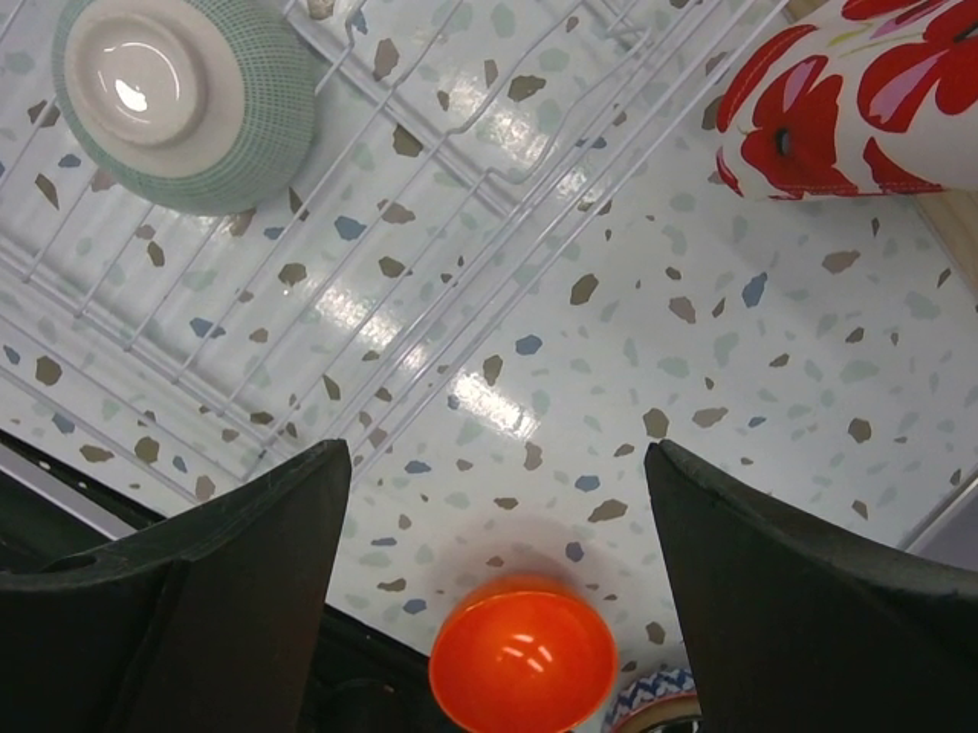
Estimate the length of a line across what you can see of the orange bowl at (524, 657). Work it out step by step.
Real size: about 11.2 cm
Opposite edges: (431, 654), (616, 654)
Apparent size = 616 - 431 = 185 px
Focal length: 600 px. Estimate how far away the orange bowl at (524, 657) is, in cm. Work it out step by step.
Distance = focal length * real size / apparent size = 600 * 11.2 / 185 = 36.3 cm
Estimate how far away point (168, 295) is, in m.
0.339
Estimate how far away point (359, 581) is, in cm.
40.1
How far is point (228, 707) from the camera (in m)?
0.084
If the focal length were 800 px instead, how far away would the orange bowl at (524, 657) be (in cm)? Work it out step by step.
Distance = focal length * real size / apparent size = 800 * 11.2 / 185 = 48.4 cm
